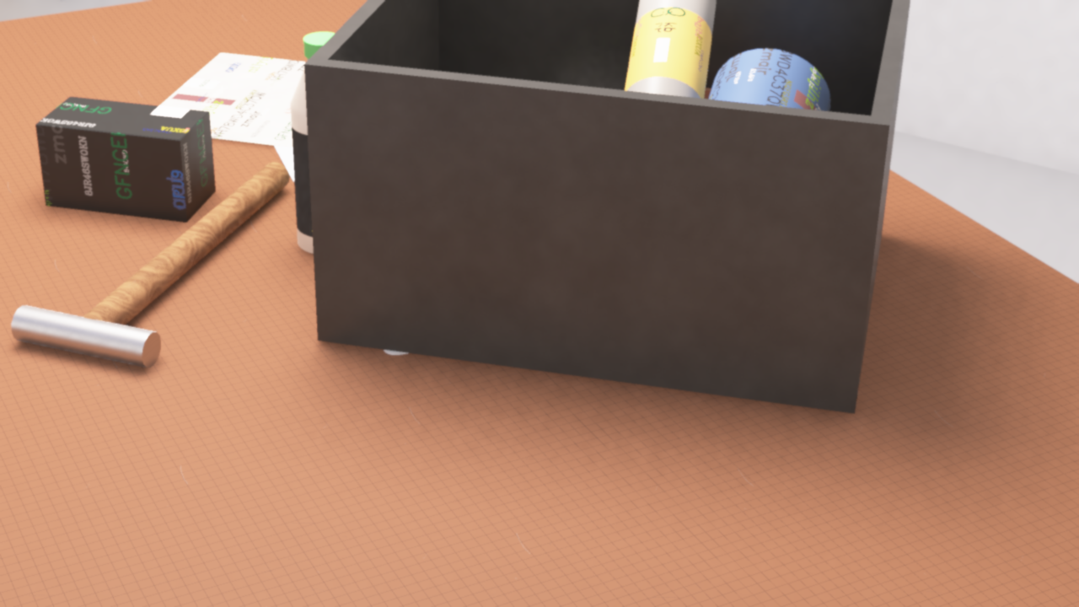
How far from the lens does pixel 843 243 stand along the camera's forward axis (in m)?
1.192

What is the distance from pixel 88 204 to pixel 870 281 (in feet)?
2.271

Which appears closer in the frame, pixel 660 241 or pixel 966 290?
pixel 660 241

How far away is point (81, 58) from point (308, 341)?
2.152ft

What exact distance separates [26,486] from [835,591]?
0.525 meters

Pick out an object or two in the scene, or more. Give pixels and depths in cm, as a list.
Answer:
- box [126,158]: 148.7 cm

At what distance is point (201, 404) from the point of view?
1.251 meters

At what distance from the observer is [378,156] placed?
124.3cm

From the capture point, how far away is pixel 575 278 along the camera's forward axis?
125.2 cm

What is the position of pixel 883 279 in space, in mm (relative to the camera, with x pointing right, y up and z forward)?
(279, 19, 1436)

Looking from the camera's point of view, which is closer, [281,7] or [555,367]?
[555,367]

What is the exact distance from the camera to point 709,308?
1.238 meters

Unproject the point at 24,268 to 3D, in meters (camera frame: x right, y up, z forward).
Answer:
(-0.415, 0.028, 1.426)

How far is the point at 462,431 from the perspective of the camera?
4.022ft

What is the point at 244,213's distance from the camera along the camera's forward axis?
148.7cm

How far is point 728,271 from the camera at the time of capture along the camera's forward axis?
4.007 ft

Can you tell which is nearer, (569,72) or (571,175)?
(571,175)

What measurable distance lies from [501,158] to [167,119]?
40.9 centimetres
